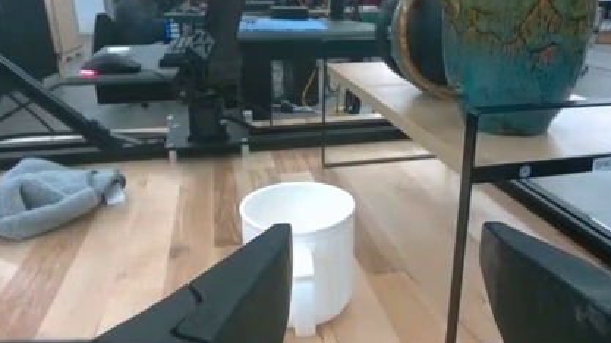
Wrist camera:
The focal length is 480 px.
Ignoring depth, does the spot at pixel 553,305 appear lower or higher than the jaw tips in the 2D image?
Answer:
The spot at pixel 553,305 is lower in the 2D image.
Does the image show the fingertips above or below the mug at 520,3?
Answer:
The fingertips appear below the mug at 520,3 in the image.
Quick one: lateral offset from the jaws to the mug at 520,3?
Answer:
0.10 m right or so.
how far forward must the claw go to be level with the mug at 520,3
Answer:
0.21 m or so.
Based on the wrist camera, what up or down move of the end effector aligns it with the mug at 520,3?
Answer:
0.04 m up relative to the gripper axis.
